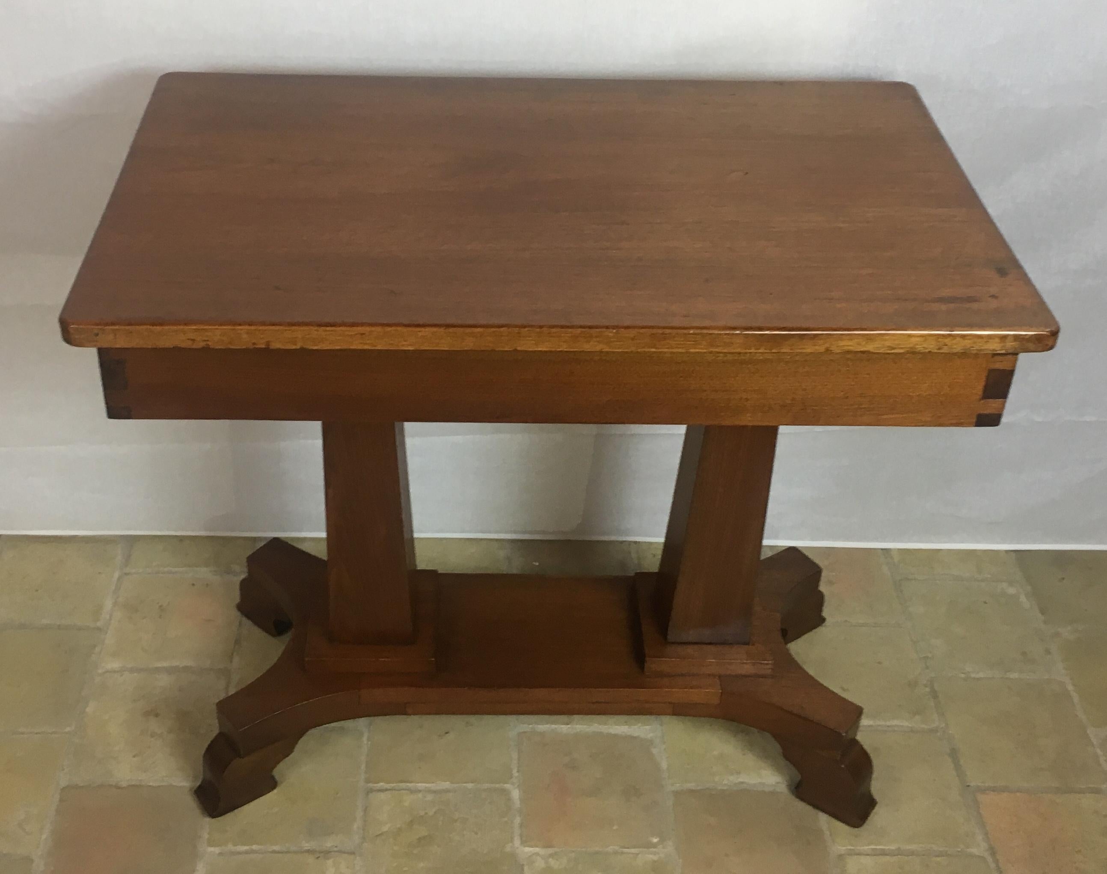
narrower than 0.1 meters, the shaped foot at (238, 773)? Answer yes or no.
Yes
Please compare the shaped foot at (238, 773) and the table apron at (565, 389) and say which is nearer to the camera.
The table apron
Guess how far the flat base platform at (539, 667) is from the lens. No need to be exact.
Around 2.0 meters
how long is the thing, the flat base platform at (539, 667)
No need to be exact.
Around 0.7 meters
